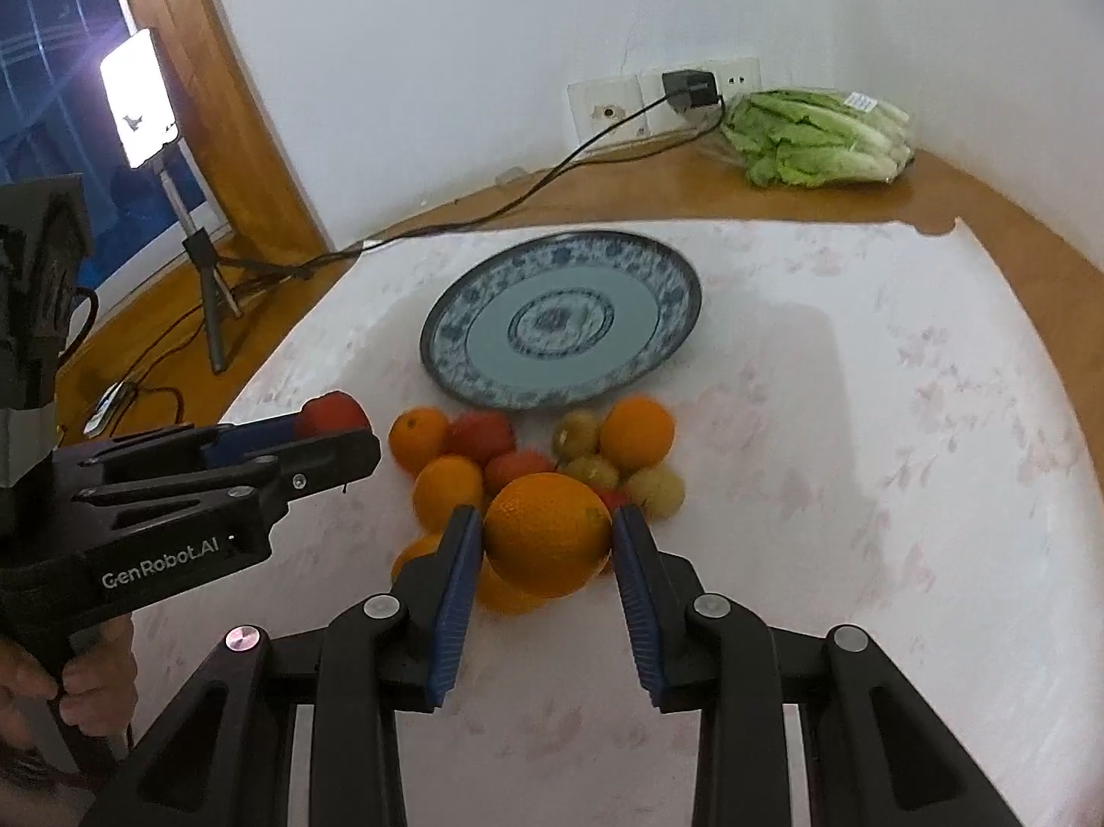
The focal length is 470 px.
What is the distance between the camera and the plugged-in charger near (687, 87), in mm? 417 mm
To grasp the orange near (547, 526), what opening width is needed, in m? 0.031 m
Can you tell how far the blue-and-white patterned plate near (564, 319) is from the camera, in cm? 29.5 cm
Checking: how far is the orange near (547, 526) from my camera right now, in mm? 110 mm
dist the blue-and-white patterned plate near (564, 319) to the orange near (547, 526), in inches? 8.0 in
